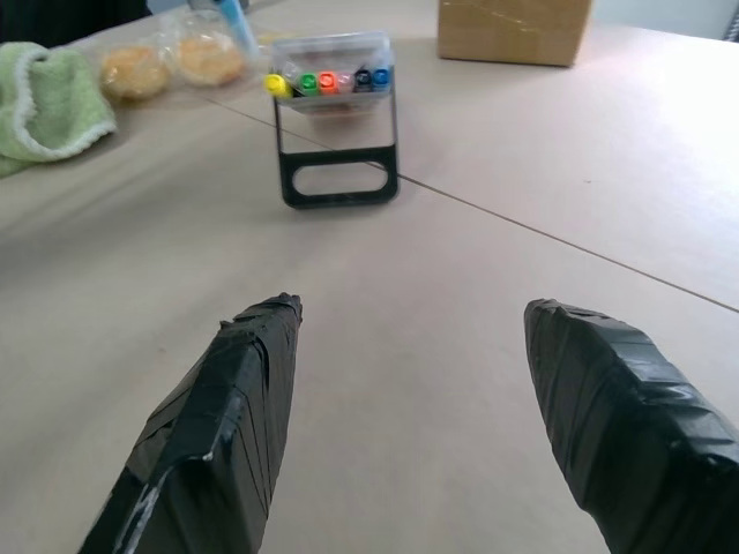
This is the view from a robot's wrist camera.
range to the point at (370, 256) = 274 millimeters.
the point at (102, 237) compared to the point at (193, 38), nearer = The point at (102, 237).
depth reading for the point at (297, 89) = 273 millimeters.
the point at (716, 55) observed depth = 445 millimeters.
